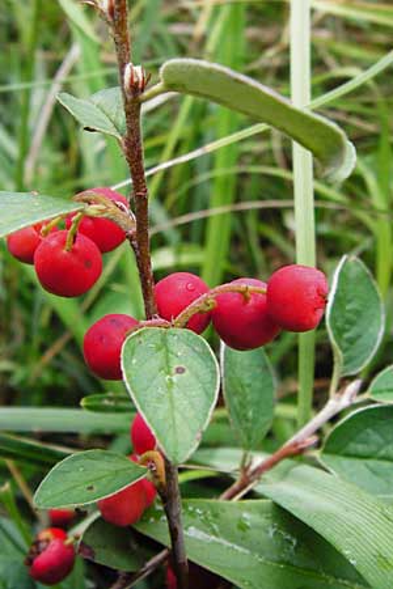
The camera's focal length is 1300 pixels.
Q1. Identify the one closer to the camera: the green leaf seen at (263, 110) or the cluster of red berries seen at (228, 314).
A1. green leaf

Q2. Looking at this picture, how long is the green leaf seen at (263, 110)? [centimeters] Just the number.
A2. 2.2

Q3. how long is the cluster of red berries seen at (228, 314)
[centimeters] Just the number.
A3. 3.0

